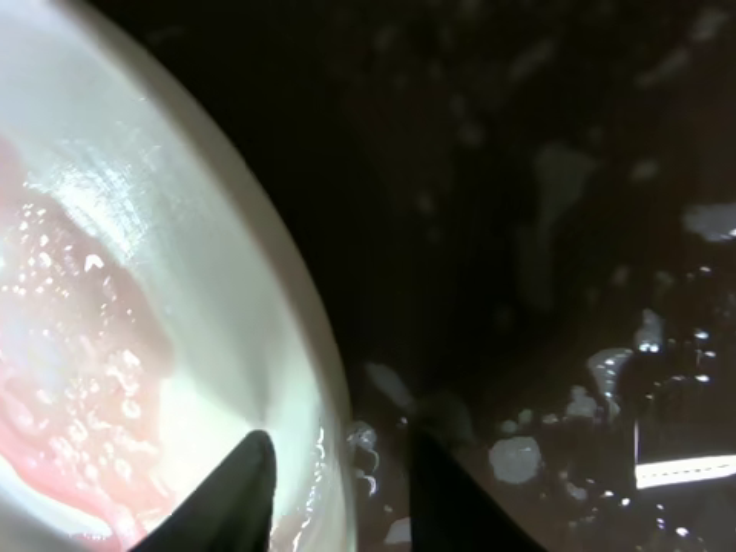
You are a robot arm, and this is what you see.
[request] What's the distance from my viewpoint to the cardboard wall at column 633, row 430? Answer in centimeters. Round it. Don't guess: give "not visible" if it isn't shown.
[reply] not visible
